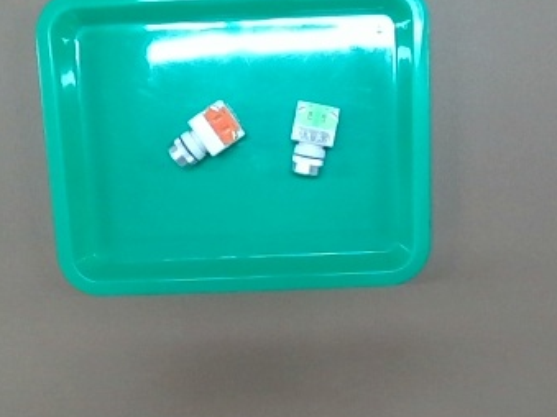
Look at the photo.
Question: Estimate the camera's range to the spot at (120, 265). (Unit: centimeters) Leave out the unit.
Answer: 58.8

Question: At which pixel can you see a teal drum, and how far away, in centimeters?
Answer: Not in frame.

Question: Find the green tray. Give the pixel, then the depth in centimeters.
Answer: (247, 252), 58.9 centimetres

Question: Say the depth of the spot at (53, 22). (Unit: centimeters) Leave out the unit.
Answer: 53.7

